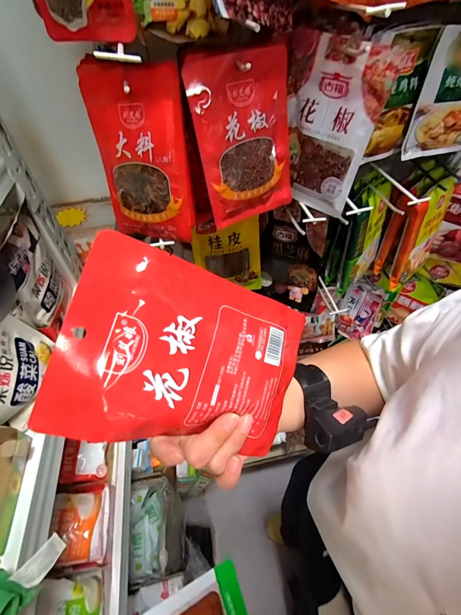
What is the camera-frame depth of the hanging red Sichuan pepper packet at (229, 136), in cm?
42.2
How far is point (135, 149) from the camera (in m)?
0.392
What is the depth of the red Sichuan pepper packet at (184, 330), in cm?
23.4
